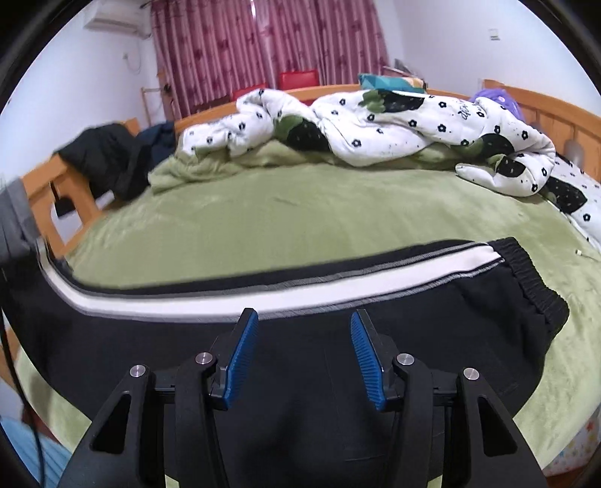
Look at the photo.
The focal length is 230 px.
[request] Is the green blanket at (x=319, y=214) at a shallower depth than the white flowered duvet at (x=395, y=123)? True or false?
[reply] true
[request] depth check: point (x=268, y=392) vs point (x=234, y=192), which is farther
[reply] Probably point (x=234, y=192).
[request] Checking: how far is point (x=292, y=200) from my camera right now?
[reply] 51.2 cm or so.
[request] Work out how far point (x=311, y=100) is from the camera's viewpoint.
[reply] It's about 85.5 cm away.
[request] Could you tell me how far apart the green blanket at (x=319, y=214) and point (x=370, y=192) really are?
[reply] About 14.4 cm apart.
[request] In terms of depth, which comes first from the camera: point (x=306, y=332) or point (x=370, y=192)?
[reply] Looks like point (x=306, y=332).
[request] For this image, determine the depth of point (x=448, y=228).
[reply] Approximately 35.4 cm.
